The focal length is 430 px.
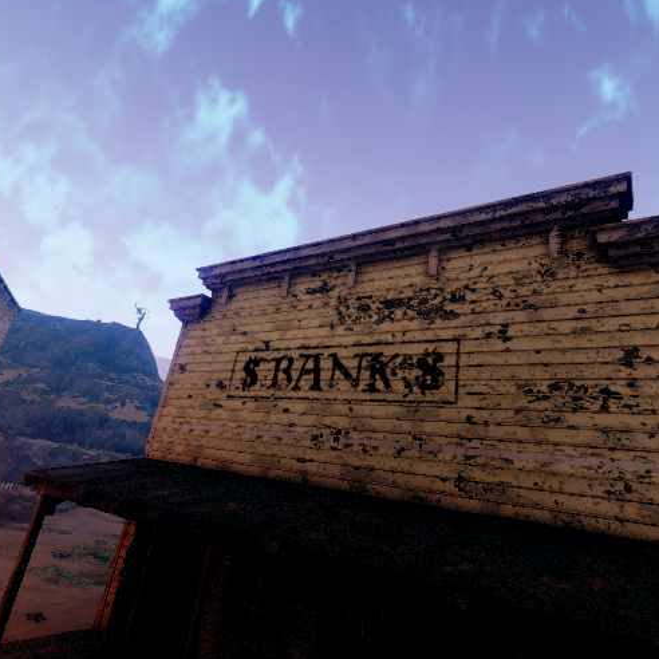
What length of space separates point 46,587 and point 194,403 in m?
9.82

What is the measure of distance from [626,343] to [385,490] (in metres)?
3.88

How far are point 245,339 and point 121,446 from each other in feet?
116

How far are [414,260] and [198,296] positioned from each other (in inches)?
216

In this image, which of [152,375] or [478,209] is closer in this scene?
[478,209]

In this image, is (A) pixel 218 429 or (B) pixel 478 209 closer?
(B) pixel 478 209

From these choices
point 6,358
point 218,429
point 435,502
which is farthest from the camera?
point 6,358

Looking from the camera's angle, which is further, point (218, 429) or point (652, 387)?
point (218, 429)

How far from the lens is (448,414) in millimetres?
6483

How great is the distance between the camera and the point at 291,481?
7.57 meters

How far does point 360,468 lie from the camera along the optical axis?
696 centimetres

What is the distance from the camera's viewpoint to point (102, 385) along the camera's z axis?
48755 mm

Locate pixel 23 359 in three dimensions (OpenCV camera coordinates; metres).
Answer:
(-36.17, 3.48, 50.84)

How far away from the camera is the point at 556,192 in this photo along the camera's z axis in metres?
6.38

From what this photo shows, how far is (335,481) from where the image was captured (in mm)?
7116

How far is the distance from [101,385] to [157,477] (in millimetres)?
46901

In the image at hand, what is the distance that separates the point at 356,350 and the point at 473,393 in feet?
7.34

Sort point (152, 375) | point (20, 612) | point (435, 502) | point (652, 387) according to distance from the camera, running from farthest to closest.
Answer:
point (152, 375) > point (20, 612) > point (435, 502) > point (652, 387)

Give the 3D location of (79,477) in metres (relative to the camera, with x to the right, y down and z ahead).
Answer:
(-4.32, 2.54, 7.54)

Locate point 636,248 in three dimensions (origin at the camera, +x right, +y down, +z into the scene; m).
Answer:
(4.08, -1.08, 5.65)

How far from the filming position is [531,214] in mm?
6640

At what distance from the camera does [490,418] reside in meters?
6.12

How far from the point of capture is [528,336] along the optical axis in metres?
6.24
